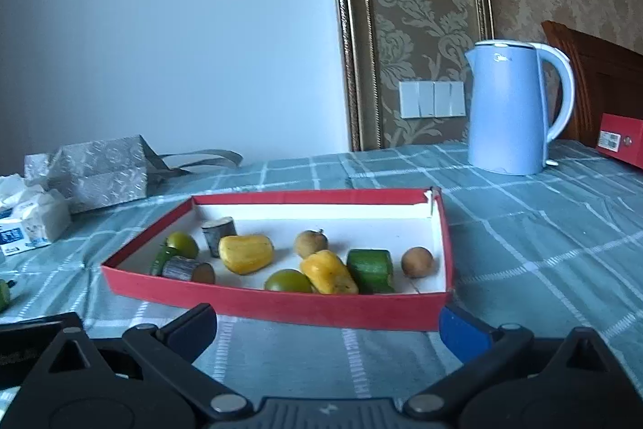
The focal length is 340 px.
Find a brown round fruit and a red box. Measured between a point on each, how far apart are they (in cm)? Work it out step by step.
Brown round fruit: pixel (416, 261), depth ≈ 26.9 cm
Red box: pixel (413, 310), depth ≈ 21.4 cm
Offset in the image plane ≈ 3.1 cm
Depth offset = 26.9 − 21.4 = 5.5 cm
Total distance = √(offset in the image plane² + depth offset²) = √(3.1² + 5.5²) = 6.3 cm
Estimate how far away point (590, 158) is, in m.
0.58
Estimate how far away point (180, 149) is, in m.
0.80
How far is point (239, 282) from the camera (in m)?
0.30
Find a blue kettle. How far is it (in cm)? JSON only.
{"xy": [509, 134], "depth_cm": 50.0}
